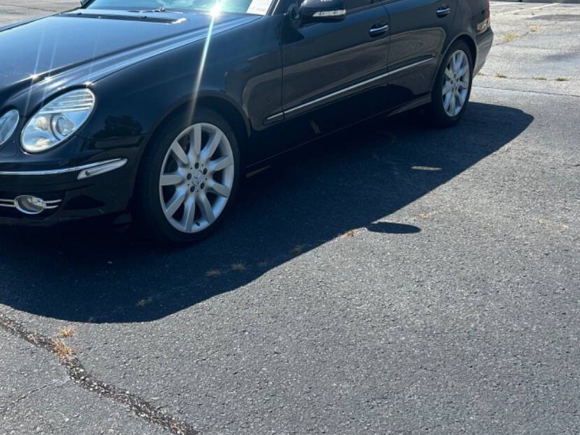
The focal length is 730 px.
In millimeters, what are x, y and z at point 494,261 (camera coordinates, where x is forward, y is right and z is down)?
(3840, 1045, 219)

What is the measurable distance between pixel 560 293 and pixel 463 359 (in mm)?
827

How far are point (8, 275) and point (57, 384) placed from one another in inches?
41.2

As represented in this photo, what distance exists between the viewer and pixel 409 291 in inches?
137

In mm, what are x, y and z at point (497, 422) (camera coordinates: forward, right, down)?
(2594, 705, 698)

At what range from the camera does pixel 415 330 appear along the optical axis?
316 centimetres

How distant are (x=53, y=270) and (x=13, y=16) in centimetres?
1505

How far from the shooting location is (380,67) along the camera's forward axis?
5.18 m

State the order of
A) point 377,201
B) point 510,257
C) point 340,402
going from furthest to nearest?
point 377,201 → point 510,257 → point 340,402

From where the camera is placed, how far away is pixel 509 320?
3.26 m

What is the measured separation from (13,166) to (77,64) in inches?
26.1

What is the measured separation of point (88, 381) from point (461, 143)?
406cm

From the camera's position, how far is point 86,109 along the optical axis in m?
3.40

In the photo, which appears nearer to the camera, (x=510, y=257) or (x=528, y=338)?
(x=528, y=338)

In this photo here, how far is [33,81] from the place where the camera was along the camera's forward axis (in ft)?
11.5

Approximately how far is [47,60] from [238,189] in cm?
135

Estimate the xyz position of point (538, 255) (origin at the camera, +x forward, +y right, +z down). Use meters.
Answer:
(3.91, 1.29, 0.19)

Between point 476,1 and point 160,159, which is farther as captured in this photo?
point 476,1

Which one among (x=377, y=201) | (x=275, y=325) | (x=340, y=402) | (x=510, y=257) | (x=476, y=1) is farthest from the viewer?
(x=476, y=1)

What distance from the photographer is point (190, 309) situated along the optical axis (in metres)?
3.29

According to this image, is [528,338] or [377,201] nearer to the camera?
[528,338]

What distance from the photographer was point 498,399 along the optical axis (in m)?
2.72

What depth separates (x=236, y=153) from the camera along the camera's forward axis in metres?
4.13
